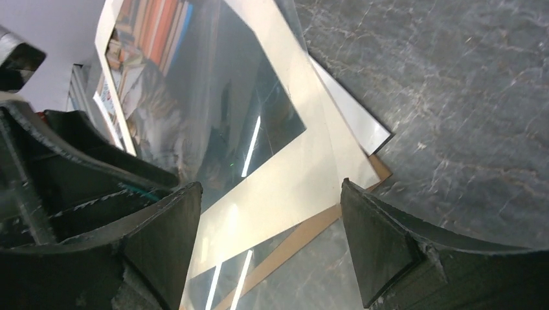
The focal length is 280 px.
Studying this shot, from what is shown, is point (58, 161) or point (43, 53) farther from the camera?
point (43, 53)

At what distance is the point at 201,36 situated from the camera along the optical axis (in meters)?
0.254

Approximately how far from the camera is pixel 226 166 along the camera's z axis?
24.3cm

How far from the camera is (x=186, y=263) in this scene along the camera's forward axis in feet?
0.401

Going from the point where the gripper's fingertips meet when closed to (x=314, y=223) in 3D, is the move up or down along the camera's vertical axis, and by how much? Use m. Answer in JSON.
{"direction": "down", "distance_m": 0.028}

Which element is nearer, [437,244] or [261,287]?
[437,244]

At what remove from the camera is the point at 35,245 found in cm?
17.9

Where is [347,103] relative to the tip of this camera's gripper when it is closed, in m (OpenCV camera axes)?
(0.045, -0.048, 0.013)

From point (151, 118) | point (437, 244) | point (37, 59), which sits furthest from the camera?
point (151, 118)

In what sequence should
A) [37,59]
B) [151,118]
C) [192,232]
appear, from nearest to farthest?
[192,232]
[37,59]
[151,118]

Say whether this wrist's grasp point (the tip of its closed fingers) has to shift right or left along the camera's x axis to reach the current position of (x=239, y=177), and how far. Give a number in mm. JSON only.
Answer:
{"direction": "left", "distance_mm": 26}

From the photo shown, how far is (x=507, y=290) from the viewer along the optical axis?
0.156ft

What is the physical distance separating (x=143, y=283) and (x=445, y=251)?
0.266ft

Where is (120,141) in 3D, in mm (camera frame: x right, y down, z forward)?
(-225, -22, 410)

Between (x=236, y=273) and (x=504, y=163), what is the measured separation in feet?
0.687

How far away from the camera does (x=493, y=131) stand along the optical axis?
11.9 centimetres

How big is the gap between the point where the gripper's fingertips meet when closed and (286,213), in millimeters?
58

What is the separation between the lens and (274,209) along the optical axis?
0.684 ft

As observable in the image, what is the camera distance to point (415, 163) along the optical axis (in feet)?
0.464

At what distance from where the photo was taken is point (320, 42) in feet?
0.565

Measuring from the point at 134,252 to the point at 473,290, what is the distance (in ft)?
0.267

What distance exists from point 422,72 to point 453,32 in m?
0.020

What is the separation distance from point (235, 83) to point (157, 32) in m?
0.149

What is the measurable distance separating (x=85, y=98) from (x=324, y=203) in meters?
0.527

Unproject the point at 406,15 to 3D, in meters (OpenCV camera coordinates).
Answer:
(0.066, -0.070, 0.138)

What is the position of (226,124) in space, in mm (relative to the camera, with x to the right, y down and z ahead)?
(-40, -27, 240)
